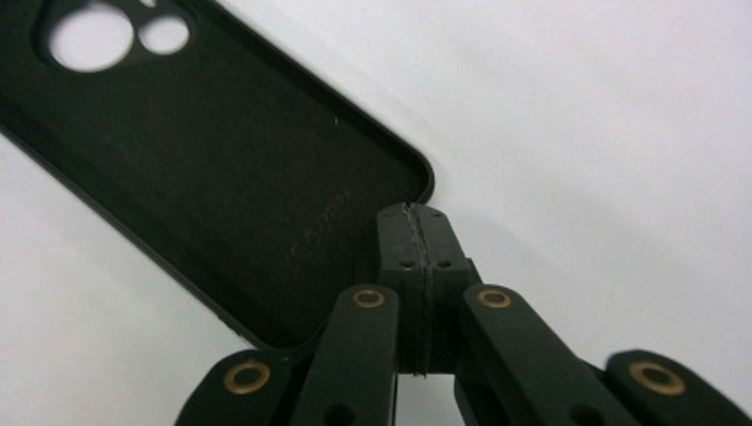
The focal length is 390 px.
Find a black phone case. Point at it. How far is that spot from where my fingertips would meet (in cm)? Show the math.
Where the fingertips would meet: pixel (405, 235), depth: about 11.2 cm
Black phone case: pixel (231, 164), depth: about 13.1 cm
Ahead = object depth - fingertip depth = 13.1 - 11.2 = 1.9 cm
Right of the fingertips: about -5.8 cm
Down from the fingertips: about -2.3 cm
Straight-line distance = sqrt(ahead^2 + right^2 + down^2) = sqrt(1.9^2 + (-5.8)^2 + (-2.3)^2) = 6.5 cm
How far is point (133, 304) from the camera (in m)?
0.116
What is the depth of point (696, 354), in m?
0.125
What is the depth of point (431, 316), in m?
0.072
